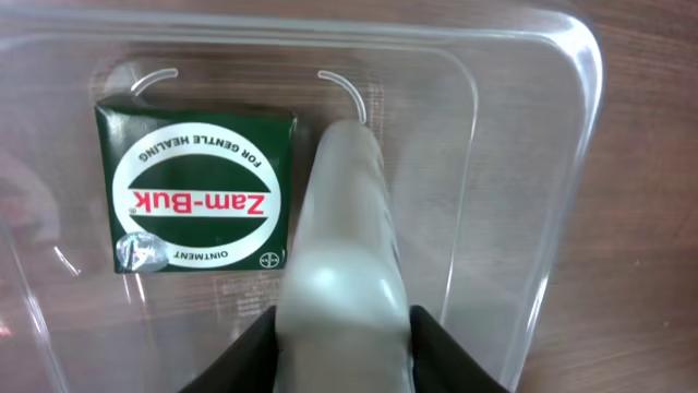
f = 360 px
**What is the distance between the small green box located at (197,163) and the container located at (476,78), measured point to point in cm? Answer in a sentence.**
The container located at (476,78) lies at a distance from the small green box located at (197,163) of about 13.8cm.

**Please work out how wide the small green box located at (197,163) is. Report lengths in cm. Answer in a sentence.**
The small green box located at (197,163) measures 6.1cm across.

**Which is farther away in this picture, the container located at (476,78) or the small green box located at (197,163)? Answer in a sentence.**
For the container located at (476,78) versus the small green box located at (197,163), the deeper object is the container.

